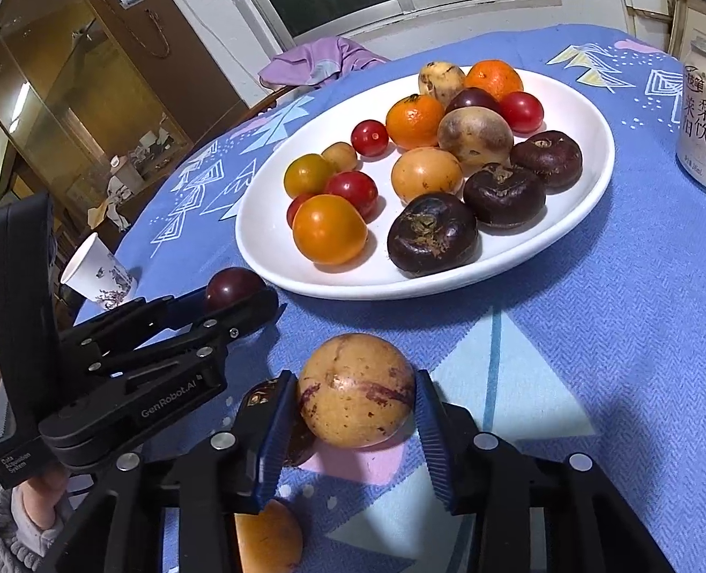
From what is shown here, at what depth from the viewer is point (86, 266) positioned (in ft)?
0.88

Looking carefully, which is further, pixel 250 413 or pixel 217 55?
pixel 217 55

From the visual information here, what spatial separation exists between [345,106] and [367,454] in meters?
0.29

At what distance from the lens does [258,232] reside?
206 mm

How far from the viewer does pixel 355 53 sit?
32.21 inches

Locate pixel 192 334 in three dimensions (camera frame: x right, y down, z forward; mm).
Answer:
(-73, 21, 137)

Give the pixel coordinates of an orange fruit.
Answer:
(268, 551)

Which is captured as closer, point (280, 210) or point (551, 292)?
point (551, 292)

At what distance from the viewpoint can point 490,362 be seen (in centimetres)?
12.6

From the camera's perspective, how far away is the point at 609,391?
0.10 metres

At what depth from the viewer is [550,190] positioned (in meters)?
0.15

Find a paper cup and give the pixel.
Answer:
(96, 273)

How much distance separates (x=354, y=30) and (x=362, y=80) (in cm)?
100.0

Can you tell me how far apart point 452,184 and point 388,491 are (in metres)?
0.15

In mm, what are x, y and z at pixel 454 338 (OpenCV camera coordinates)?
(45, 23, 140)

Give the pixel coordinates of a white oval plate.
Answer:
[584,182]

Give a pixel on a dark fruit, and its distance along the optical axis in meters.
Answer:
[300,445], 0.128 meters

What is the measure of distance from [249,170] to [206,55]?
3.892 feet

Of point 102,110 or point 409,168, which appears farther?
point 102,110

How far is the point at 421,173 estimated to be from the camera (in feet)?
0.54

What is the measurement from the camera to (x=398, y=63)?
40.0cm

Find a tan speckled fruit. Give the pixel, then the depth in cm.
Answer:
(356,391), 10.5 cm
